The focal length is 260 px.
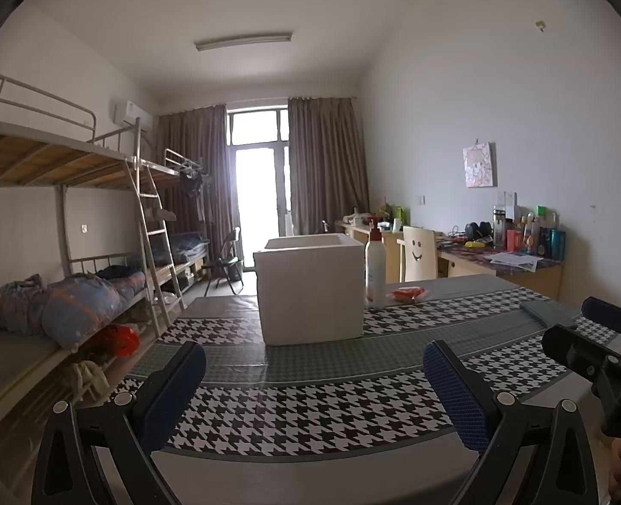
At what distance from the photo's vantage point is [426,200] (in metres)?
2.251

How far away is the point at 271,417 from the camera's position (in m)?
0.245

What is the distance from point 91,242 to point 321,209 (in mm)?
3140

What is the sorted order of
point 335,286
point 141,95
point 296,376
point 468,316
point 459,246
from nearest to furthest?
point 296,376 < point 335,286 < point 468,316 < point 459,246 < point 141,95

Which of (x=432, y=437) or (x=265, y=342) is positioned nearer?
(x=432, y=437)

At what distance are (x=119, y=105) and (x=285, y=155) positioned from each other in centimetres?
262.0

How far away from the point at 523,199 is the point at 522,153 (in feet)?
0.860

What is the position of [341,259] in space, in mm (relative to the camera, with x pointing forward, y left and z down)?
(394, -47, 11)

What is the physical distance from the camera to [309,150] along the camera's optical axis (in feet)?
12.401

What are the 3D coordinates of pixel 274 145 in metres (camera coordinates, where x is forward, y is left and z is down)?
(3.859, 0.558, -1.678)

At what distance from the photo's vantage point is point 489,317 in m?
0.436

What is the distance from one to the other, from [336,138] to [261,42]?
1913mm

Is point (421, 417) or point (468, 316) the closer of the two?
point (421, 417)

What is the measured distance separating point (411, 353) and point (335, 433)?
0.629 ft

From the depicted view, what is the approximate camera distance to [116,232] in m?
2.627

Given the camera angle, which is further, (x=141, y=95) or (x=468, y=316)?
(x=141, y=95)

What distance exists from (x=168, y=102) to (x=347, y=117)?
296.8 centimetres

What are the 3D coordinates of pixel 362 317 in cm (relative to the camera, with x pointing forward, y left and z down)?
(41.6, -8.5, 10.6)

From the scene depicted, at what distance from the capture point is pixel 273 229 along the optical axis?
4057 millimetres

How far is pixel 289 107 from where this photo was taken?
3647 millimetres

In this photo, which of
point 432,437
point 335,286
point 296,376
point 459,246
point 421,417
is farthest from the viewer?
point 459,246

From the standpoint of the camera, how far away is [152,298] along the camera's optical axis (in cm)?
184.8

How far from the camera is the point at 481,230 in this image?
51.55 inches
